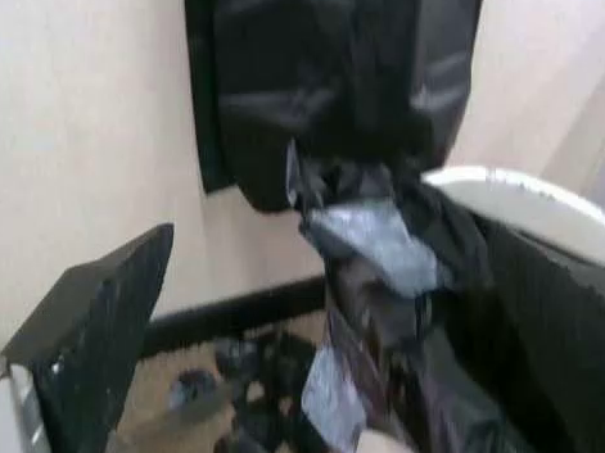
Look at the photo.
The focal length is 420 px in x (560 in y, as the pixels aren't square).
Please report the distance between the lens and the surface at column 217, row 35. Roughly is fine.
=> 35 cm
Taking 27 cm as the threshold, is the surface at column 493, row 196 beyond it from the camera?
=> yes
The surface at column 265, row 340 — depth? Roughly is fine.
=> 58 cm
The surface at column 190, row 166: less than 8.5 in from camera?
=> no
